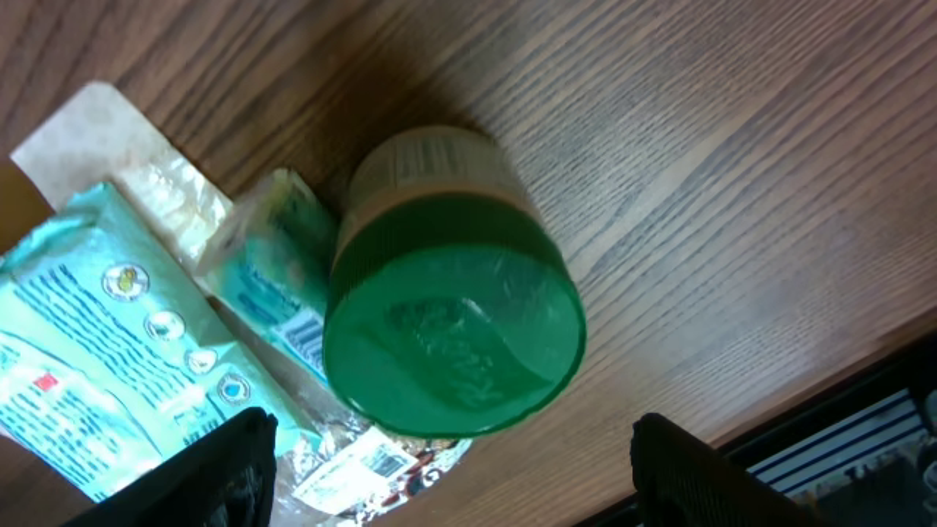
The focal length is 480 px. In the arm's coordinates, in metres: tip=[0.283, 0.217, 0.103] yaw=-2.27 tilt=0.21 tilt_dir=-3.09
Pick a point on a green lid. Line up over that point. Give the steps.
Green lid: at (456, 330)
Where the gripper would land: (449, 346)
Error right in the image ~ 0.001 m
Error up in the image ~ 0.005 m
Image right, in the arm's axes = (cos(yaw), sin(yaw)) = (cos(-2.27), sin(-2.27)) = (-0.644, -0.765)
Image up, in the arm's axes = (-sin(yaw), cos(yaw)) = (0.765, -0.644)
Move = error right * image right + error up * image up = 0.001 * (-0.644, -0.765) + 0.005 * (0.765, -0.644) = (0.003, -0.004) m
Goal = tip + move = (0.283, 0.217) + (0.003, -0.004) = (0.286, 0.213) m
Length of the move = sqrt(0.003**2 + (-0.004)**2) = 0.005 m
Already lined up (within 0.02 m)? 0.005 < 0.02, so yes
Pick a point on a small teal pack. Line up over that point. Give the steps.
Small teal pack: at (271, 278)
Where the gripper would land: (449, 346)
Error right in the image ~ -0.047 m
Error up in the image ~ 0.002 m
Image right, in the arm's axes = (cos(yaw), sin(yaw)) = (cos(-2.27), sin(-2.27)) = (-0.644, -0.765)
Image up, in the arm's axes = (-sin(yaw), cos(yaw)) = (0.765, -0.644)
Move = error right * image right + error up * image up = -0.047 * (-0.644, -0.765) + 0.002 * (0.765, -0.644) = (0.032, 0.035) m
Goal = tip + move = (0.283, 0.217) + (0.032, 0.035) = (0.315, 0.252) m
Length of the move = sqrt(0.032**2 + 0.035**2) = 0.047 m
Already lined up (within 0.02 m)? 0.047 >= 0.02, so no
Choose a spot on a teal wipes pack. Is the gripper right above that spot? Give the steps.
Teal wipes pack: at (88, 322)
Where the gripper would land: (449, 346)
Error right in the image ~ -0.114 m
Error up in the image ~ -0.021 m (measured in the arm's xy plane; from this camera angle, the point appears above the landing spot)
Image right, in the arm's axes = (cos(yaw), sin(yaw)) = (cos(-2.27), sin(-2.27)) = (-0.644, -0.765)
Image up, in the arm's axes = (-sin(yaw), cos(yaw)) = (0.765, -0.644)
Move = error right * image right + error up * image up = -0.114 * (-0.644, -0.765) + (-0.021) * (0.765, -0.644) = (0.057, 0.101) m
Goal = tip + move = (0.283, 0.217) + (0.057, 0.101) = (0.340, 0.318) m
Length of the move = sqrt(0.057**2 + 0.101**2) = 0.116 m
Lined up (within 0.02 m)? 0.116 >= 0.02, so no
